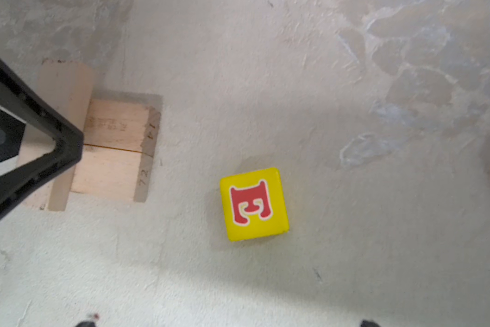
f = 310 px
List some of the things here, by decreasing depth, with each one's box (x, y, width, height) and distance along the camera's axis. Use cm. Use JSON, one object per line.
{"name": "wooden block", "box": [84, 99, 76, 57], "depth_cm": 17.2}
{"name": "wooden block", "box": [71, 145, 82, 57], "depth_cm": 16.7}
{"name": "yellow cube", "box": [220, 168, 69, 74], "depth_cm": 14.6}

